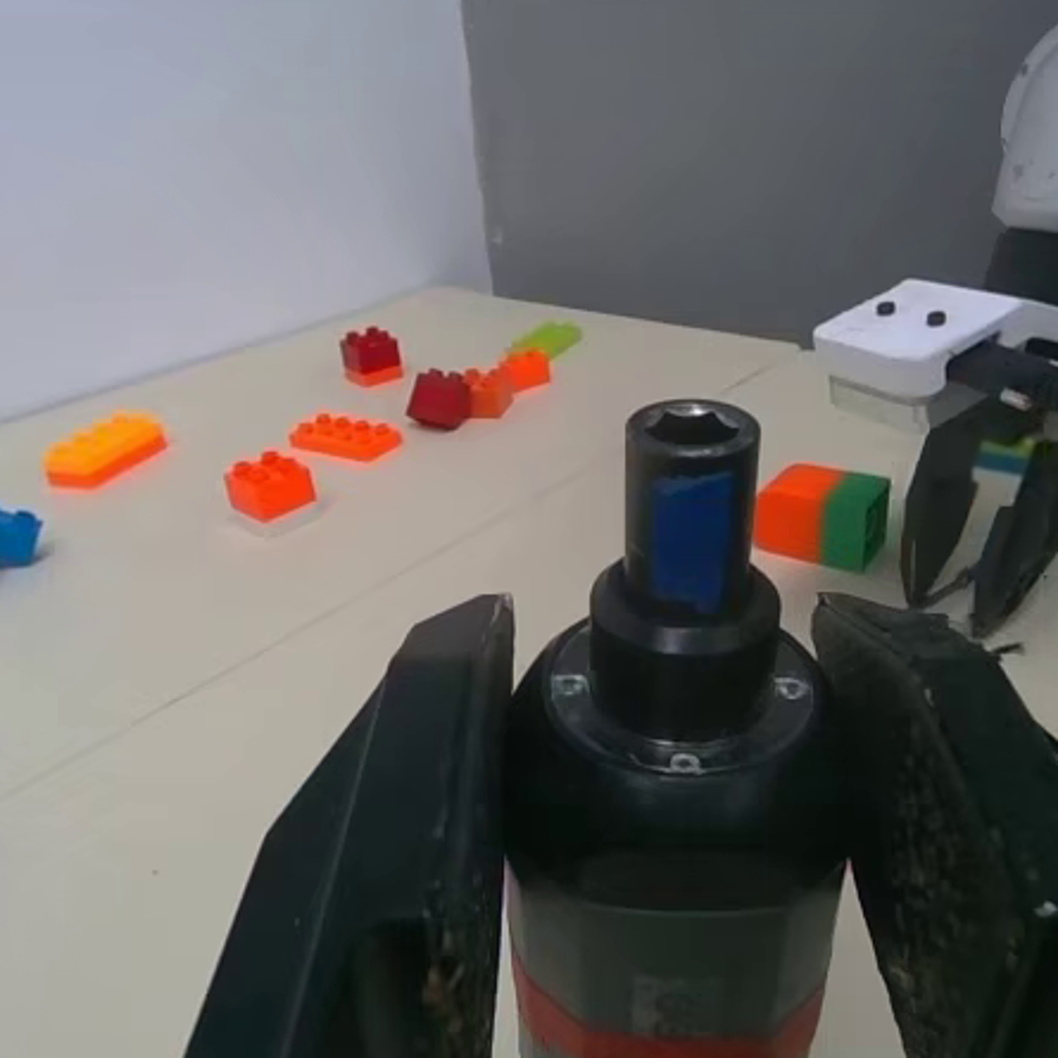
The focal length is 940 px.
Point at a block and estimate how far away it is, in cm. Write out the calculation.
Location: (93, 455)
Opposite edges: (48, 481), (154, 422)
Size in pixels = √((154 - 48)² + (481 - 422)²) = 121 px
Physical size ≈ 6.9 cm
Depth = focal length × physical size / size in pixels = 940 × 6.9 / 121 = 53.6 cm
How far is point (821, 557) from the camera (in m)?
0.390
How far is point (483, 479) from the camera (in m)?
0.498
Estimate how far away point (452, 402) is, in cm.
55.7
